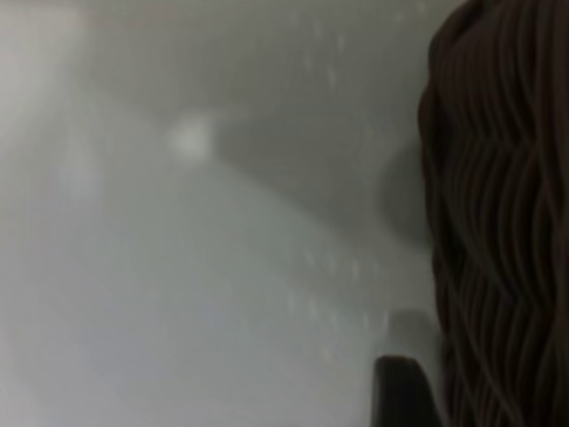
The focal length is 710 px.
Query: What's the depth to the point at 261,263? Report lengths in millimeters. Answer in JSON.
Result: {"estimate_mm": 158}
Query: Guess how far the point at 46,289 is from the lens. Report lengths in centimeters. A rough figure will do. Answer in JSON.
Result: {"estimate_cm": 15}
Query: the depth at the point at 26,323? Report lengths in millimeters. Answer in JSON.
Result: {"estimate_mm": 149}
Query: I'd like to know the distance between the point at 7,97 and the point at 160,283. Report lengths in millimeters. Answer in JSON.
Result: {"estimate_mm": 48}
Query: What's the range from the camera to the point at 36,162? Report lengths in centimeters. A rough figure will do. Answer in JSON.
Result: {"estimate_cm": 14}
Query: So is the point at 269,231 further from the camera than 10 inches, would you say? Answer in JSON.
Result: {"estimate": false}
